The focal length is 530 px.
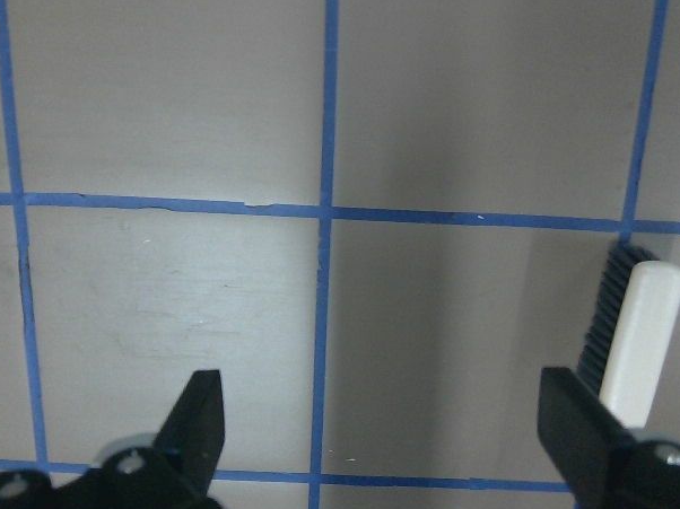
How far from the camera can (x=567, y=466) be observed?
0.124 m

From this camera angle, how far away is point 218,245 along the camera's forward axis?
422 mm

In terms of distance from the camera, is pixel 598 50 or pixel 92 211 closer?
pixel 598 50

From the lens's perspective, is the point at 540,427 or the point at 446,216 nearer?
the point at 540,427

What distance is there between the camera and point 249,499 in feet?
1.554

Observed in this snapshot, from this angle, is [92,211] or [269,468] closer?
[92,211]

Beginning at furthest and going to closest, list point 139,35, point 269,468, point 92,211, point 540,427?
point 269,468 → point 92,211 → point 139,35 → point 540,427

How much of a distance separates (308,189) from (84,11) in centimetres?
20.7

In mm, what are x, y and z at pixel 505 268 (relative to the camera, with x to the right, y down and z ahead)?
(134, 11, 428)

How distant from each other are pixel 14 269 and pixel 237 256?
18.0 cm

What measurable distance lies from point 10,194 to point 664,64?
50.9 centimetres

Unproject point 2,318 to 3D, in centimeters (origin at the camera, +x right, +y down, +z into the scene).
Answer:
(-27.7, 5.3, 43.4)

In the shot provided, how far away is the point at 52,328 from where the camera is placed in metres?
0.437

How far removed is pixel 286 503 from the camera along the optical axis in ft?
1.559

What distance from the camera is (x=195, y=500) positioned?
0.295 feet

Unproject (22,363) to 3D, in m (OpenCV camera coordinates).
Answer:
(-0.266, 0.092, 0.443)

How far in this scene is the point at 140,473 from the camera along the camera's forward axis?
9.4cm

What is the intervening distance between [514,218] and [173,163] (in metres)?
0.270

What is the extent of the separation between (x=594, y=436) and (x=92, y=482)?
3.97 inches

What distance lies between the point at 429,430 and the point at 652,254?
0.235 meters

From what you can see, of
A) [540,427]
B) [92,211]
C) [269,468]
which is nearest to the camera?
[540,427]

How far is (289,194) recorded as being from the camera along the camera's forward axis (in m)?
0.413

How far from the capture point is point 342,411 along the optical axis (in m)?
0.455
